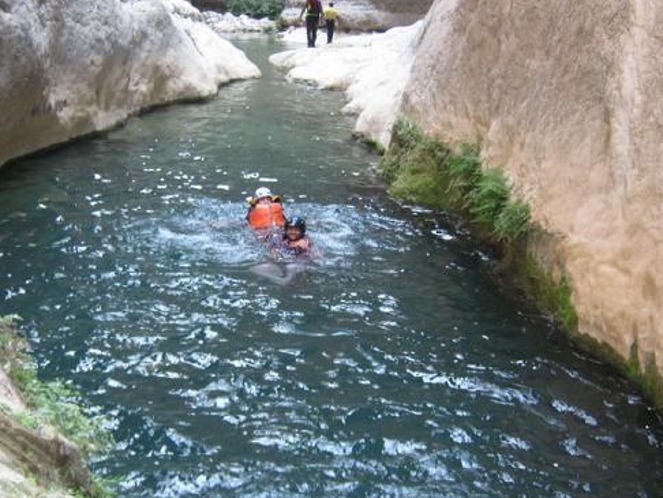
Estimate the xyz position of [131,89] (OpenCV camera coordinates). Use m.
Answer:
(-4.66, -3.72, 19.86)

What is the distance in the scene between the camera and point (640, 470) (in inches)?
261

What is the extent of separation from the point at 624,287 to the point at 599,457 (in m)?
2.06

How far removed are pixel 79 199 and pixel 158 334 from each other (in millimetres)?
5358

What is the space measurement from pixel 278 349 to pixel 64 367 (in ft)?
6.57

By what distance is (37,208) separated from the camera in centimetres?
1237

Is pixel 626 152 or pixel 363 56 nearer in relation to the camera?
pixel 626 152

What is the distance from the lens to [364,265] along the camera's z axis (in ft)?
35.4

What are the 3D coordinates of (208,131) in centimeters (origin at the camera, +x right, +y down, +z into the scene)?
(-272, -258, 1873)

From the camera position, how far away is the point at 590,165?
930 cm

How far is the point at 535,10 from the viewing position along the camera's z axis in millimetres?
11405

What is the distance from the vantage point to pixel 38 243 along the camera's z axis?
10824 mm

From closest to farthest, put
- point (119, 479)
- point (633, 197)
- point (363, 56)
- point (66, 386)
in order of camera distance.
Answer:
1. point (119, 479)
2. point (66, 386)
3. point (633, 197)
4. point (363, 56)

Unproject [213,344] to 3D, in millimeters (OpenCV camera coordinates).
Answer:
(-1152, 932, 8220)

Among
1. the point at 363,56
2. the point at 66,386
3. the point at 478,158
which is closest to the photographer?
the point at 66,386

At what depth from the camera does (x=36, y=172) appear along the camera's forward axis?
1437 cm

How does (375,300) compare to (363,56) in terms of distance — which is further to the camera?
(363,56)

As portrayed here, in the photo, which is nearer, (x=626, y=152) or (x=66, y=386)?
(x=66, y=386)

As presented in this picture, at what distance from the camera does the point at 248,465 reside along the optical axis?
20.5 ft

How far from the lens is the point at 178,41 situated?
22.6 meters

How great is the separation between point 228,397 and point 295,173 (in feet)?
28.1

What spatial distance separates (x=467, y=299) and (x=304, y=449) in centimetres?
391

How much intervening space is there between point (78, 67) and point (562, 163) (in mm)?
10565
